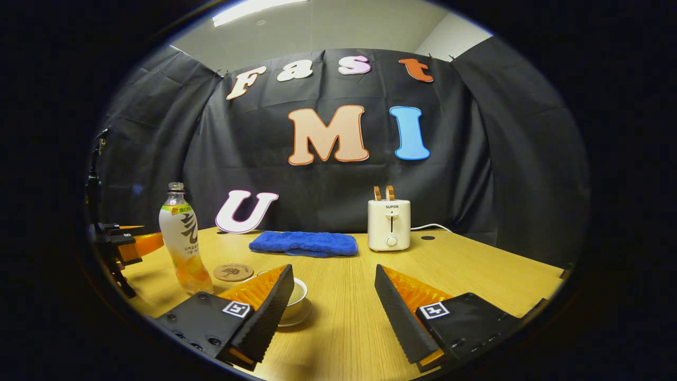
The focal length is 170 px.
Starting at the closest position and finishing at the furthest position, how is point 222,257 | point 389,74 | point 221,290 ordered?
point 221,290, point 222,257, point 389,74

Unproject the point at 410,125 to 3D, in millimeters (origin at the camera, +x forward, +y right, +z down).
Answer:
(707, 340, -383)

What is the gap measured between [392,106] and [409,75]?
34.1cm

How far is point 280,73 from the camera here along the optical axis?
853 mm

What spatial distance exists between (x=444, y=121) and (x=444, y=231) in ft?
2.014

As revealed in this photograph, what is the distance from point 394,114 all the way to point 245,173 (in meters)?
0.861

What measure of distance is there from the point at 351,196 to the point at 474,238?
693 mm

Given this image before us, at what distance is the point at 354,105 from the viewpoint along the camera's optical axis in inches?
30.20

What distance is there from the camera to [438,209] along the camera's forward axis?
68.1 cm

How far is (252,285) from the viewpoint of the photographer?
97 millimetres

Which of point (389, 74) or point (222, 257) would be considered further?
point (389, 74)

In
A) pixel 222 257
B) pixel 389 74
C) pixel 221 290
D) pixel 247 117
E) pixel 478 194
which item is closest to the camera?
pixel 221 290

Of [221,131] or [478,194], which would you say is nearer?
[478,194]

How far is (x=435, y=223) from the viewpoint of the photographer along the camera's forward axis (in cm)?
68.7

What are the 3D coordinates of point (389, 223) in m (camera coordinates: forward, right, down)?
(0.463, 0.142, 0.091)

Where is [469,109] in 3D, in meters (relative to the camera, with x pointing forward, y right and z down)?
(0.617, 0.729, -0.544)

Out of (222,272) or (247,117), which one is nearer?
(222,272)

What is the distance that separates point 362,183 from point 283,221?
0.442 m

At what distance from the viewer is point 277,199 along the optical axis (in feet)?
2.656

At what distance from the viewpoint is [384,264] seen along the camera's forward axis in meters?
0.385

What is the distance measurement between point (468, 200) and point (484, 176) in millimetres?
167

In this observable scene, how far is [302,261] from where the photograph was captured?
0.415 meters

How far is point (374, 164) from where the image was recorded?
2.452 ft
